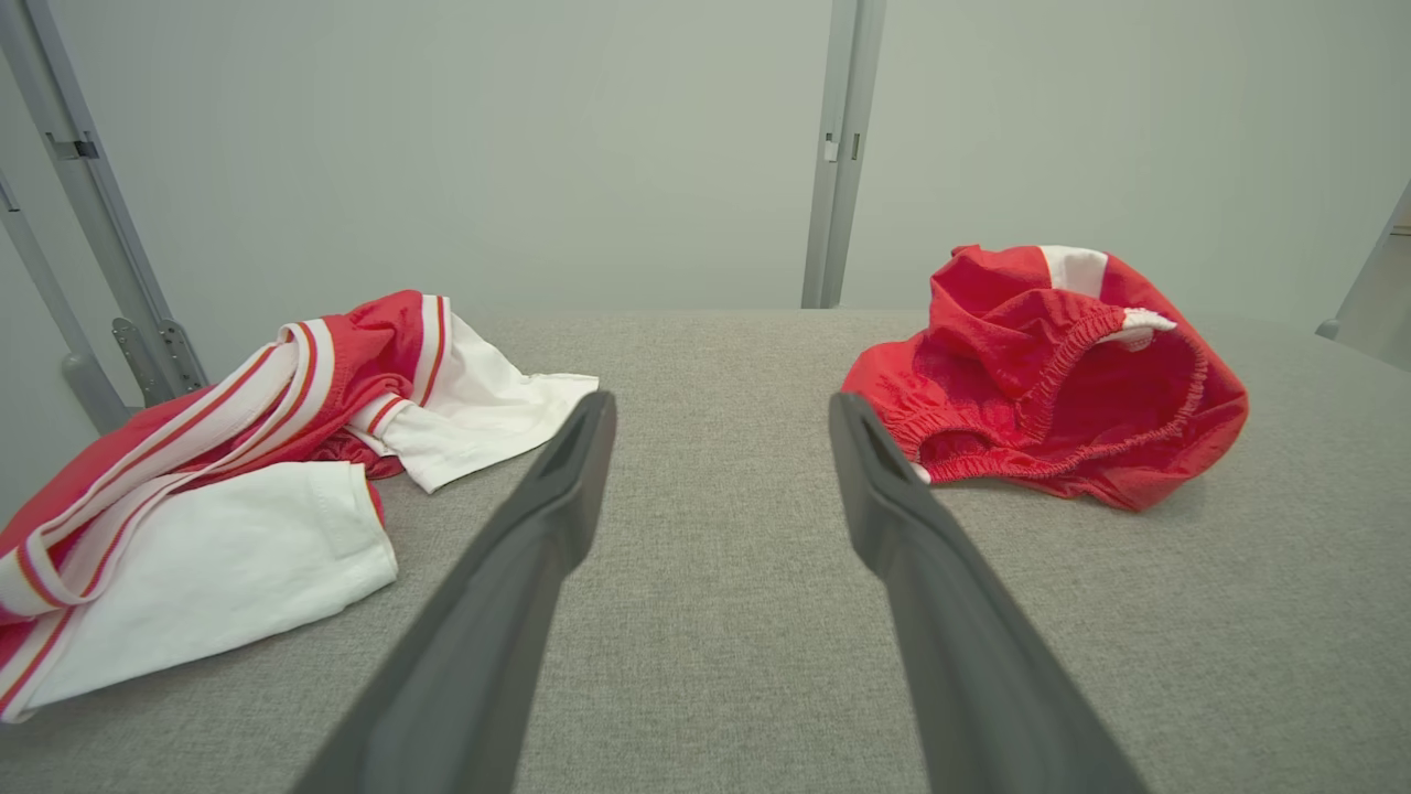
Operator: will need to grip the garment located at (x=1061, y=389), how wide is it
Robot: 0.176 meters
